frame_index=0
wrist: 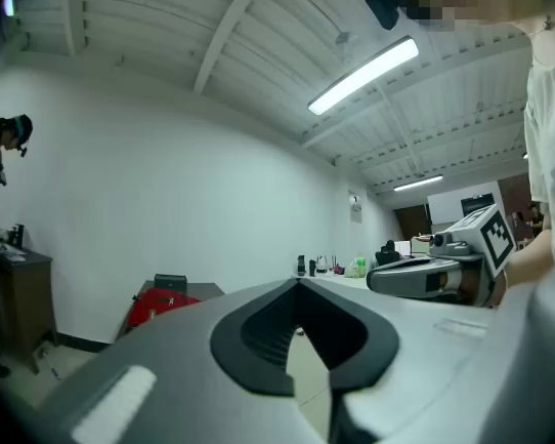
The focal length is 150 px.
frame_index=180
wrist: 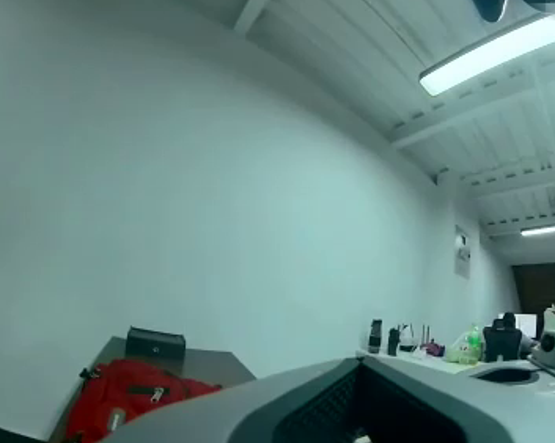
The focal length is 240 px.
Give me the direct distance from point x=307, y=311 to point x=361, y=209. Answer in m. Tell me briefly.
About 0.89 metres.

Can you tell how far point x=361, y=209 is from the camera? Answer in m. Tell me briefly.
Point x=361, y=209 sits about 1.78 metres away.

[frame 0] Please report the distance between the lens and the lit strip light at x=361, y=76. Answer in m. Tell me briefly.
That's 0.85 metres.

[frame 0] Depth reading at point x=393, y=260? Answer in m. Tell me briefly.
Looks like 2.41 metres.

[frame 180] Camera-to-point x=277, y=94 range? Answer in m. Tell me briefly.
Around 1.61 metres.

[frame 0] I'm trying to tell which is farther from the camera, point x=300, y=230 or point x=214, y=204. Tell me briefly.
Point x=300, y=230.

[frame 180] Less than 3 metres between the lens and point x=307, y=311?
Yes.

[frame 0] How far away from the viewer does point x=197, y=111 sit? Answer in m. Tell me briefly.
Approximately 1.34 metres.

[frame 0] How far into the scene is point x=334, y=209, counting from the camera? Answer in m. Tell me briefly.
Maybe 2.60 metres.

